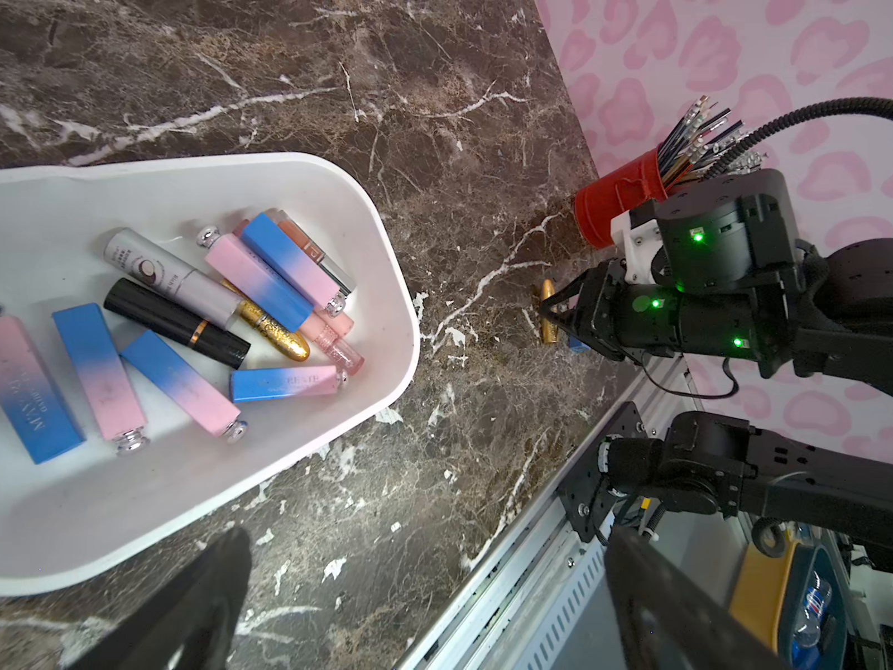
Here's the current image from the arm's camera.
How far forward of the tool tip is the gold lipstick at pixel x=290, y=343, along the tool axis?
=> About 17.1 cm along the axis.
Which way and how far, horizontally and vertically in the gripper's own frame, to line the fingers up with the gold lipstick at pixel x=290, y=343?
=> It's 9.7 cm left and 3.7 cm down.
